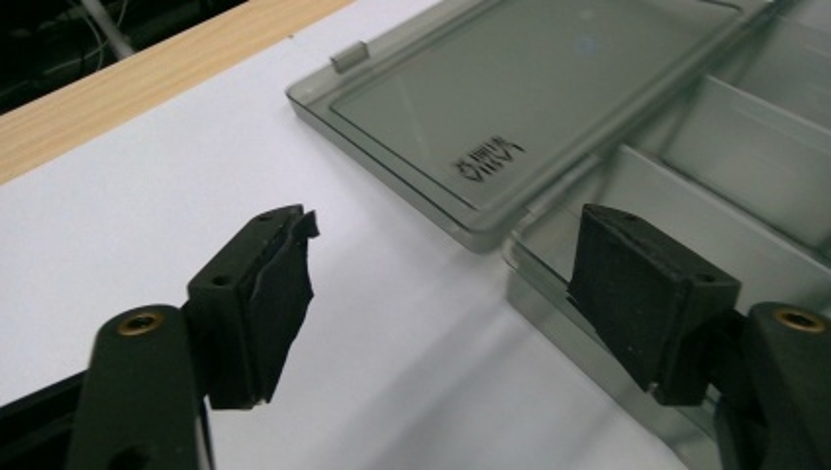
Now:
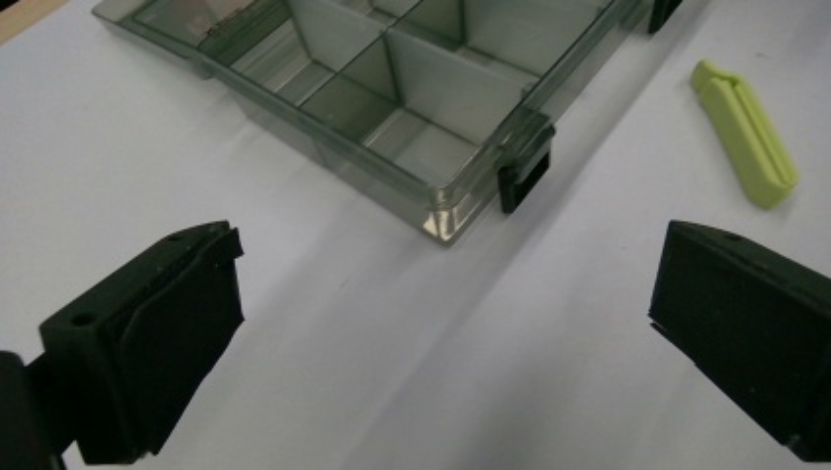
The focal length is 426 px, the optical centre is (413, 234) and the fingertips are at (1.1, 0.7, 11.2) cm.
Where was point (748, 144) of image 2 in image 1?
out of view
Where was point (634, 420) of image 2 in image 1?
out of view
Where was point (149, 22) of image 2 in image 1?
[348, 115]
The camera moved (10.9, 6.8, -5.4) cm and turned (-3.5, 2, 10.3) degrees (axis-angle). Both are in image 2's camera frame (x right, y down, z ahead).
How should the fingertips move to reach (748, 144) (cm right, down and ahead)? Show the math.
Same point in image 1: out of view, so can't triangulate
Estimated depth ≈ 15.1 cm
Right of the camera = (x - centre x) · depth / focal length = (748 - 413) · 15.1 / 426 = 11.9 cm
Down from the camera = (y - centre y) · depth / focal length = (144 - 234) · 15.1 / 426 = -3.2 cm
From the fingertips = (right, down, depth) - fingertips = (11.9, -3.2, 15.1) - (1.1, 0.7, 11.2) = (10.8, -3.9, 3.9) cm
Between the fingers? no
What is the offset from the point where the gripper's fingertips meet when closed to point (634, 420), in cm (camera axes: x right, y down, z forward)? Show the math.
Same point in image 1: out of view, so can't triangulate
Estimated depth ≈ 12.5 cm
Right of the camera = (x - centre x) · depth / focal length = (634 - 413) · 12.5 / 426 = 6.5 cm
Down from the camera = (y - centre y) · depth / focal length = (420 - 234) · 12.5 / 426 = 5.5 cm
From the fingertips = (right, down, depth) - fingertips = (6.5, 5.5, 12.5) - (1.1, 0.7, 11.2) = (5.4, 4.8, 1.3) cm
Between the fingers? no
